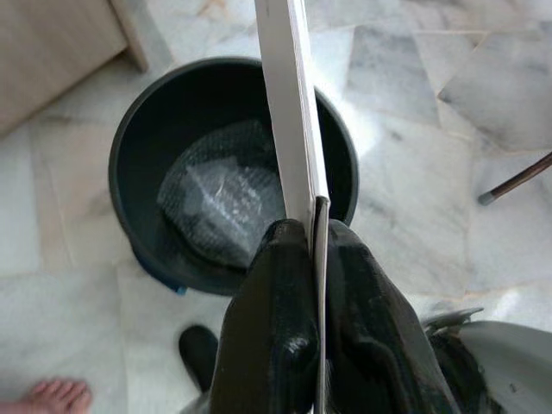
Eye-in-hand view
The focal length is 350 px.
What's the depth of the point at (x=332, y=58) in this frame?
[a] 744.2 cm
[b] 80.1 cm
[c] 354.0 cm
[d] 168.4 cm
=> [b]
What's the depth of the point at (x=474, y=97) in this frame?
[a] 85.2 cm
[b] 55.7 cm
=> [a]
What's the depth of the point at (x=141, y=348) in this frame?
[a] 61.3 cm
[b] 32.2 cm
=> [a]
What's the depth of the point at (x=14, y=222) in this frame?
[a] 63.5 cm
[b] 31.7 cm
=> [a]
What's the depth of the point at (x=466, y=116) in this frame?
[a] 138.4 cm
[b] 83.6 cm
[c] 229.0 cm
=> [b]
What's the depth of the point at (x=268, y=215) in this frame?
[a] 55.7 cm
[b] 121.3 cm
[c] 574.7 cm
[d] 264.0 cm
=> [a]
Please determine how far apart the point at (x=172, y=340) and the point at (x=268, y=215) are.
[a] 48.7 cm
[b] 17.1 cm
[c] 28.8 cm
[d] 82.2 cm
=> [c]
